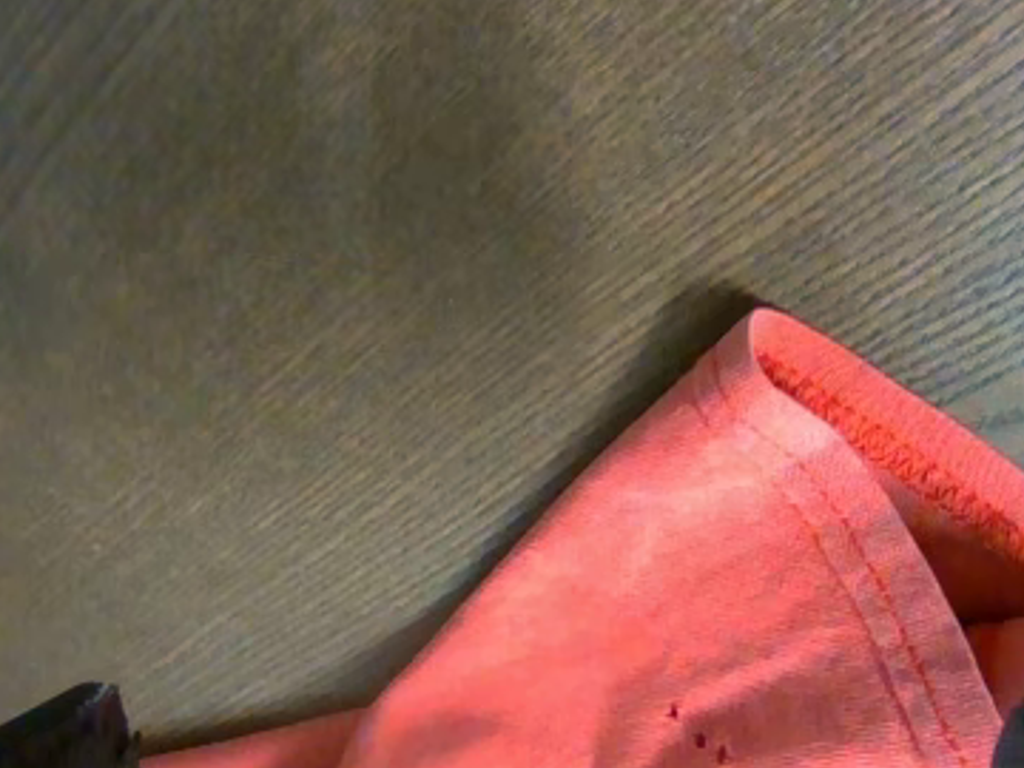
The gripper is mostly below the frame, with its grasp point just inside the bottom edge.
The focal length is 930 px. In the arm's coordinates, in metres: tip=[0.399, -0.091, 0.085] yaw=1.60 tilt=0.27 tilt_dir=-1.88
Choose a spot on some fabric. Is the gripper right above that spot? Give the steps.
Fabric: at (681, 732)
Spot straight below the gripper: (679, 440)
Gap right in the picture ~ 0.003 m
Gap up in the picture ~ -0.063 m
Picture right, in the arm's axes = (cos(yaw), sin(yaw)) = (cos(1.60), sin(1.60)) = (-0.029, 1.000)
Picture up, in the arm's axes = (-sin(yaw), cos(yaw)) = (-1.000, -0.029)
Move = gap right * picture right + gap up * picture up = 0.003 * (-0.029, 1.000) + (-0.063) * (-1.000, -0.029) = (0.063, 0.005) m
Target = tip + move = (0.399, -0.091) + (0.063, 0.005) = (0.462, -0.086) m
Length of the move = sqrt(0.063**2 + 0.005**2) = 0.063 m
Lined up (within 0.02 m)? 0.063 >= 0.02, so no
